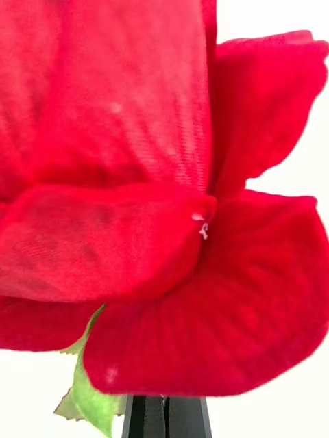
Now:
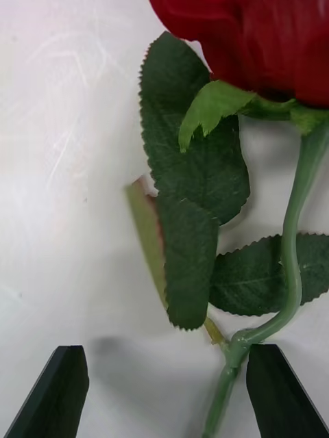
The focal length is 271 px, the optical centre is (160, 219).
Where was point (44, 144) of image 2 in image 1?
out of view
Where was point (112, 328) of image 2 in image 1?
out of view
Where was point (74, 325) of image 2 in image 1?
out of view
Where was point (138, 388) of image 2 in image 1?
out of view
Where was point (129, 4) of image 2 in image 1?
out of view
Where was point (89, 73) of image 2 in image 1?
out of view
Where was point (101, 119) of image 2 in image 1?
out of view
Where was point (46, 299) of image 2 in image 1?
out of view
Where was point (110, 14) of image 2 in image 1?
out of view
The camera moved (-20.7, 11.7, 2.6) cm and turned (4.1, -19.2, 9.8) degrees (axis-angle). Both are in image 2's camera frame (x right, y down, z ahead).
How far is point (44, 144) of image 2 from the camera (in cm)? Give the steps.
Match in image 1: out of view, so can't triangulate
Estimated depth ≈ 11.1 cm
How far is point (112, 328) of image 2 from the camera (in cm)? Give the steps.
Match in image 1: out of view, so can't triangulate
Estimated depth ≈ 11.2 cm
